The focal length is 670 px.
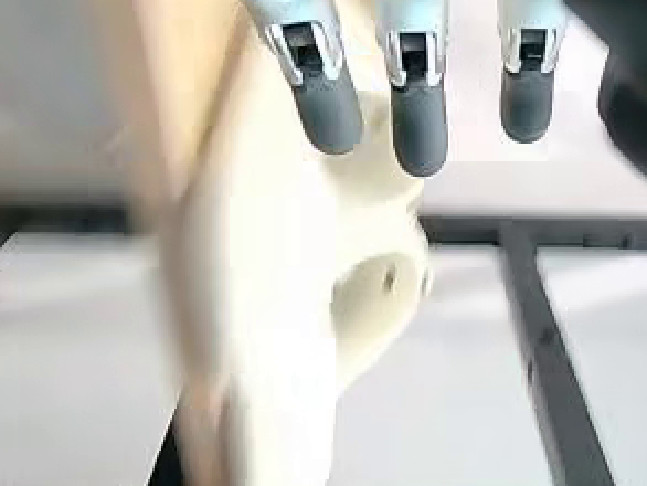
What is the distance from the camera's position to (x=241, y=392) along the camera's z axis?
22.7 cm

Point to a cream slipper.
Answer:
(288,345)

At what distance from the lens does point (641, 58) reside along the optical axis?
53 millimetres

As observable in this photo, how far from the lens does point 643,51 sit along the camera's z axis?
0.052 m

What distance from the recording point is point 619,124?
0.061 meters
